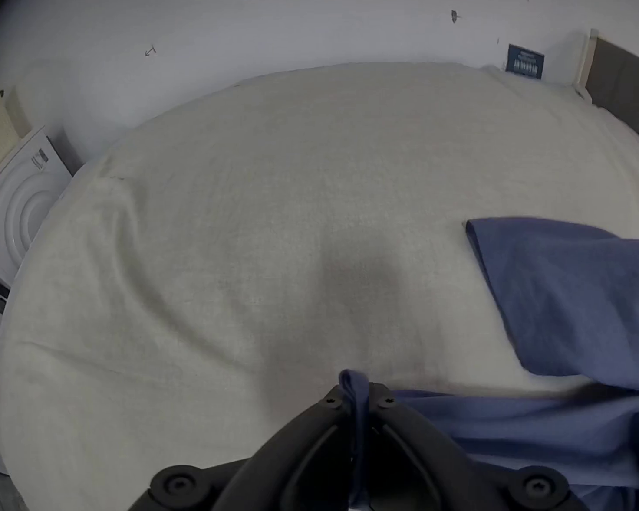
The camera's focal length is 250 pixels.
(1) Could you estimate how far pixel x=310, y=216 is from the camera, in m? Just the number.
Solution: 0.186
(2) In terms of depth, which comes first from the camera: pixel x=489, y=381 or pixel x=423, y=228?
Solution: pixel x=489, y=381
(3) Compare the depth of pixel x=180, y=365 and pixel x=209, y=128; which is closer to the camera?
Solution: pixel x=180, y=365
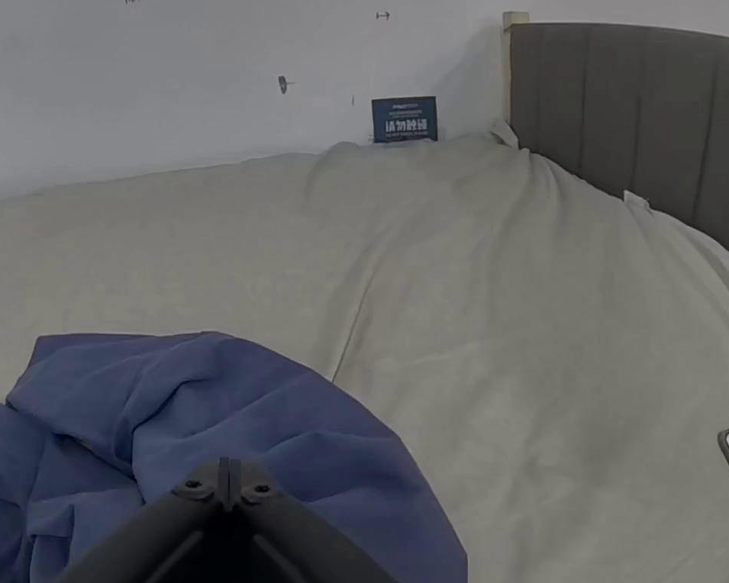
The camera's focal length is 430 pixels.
(4) Could you estimate how far pixel x=459, y=194 is from the camera, in m? Just the number.
Solution: 0.690
(5) In terms of depth, which comes first from the camera: pixel x=76, y=352 or pixel x=74, y=238?
Solution: pixel x=76, y=352
(6) Compare the depth of pixel x=346, y=116 and pixel x=173, y=352; which is closer to the camera?
Solution: pixel x=173, y=352
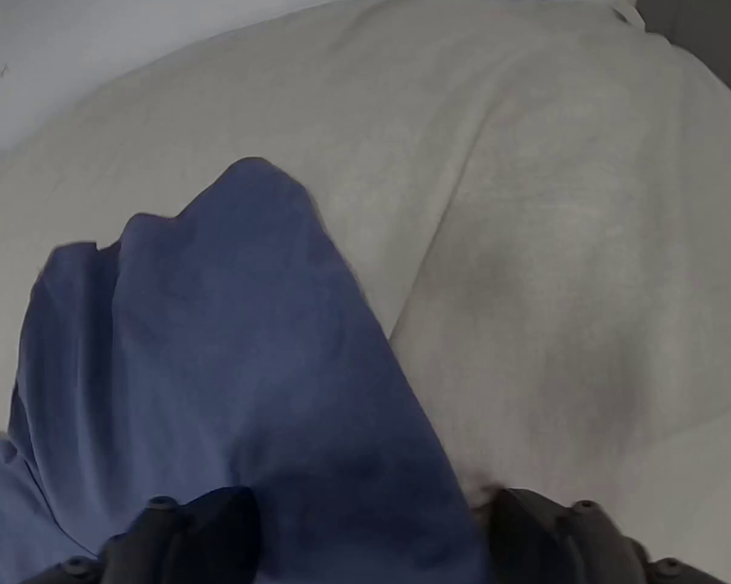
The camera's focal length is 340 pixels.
(7) Could you estimate how far pixel x=138, y=238 is from the camera, in m? Just the number.
Solution: 0.165
(8) In terms of depth, which comes first from the camera: pixel x=415, y=371 or pixel x=153, y=217?
Solution: pixel x=415, y=371
(9) Compare the depth of pixel x=446, y=416 and pixel x=367, y=259; which is closer to the camera?
Solution: pixel x=446, y=416
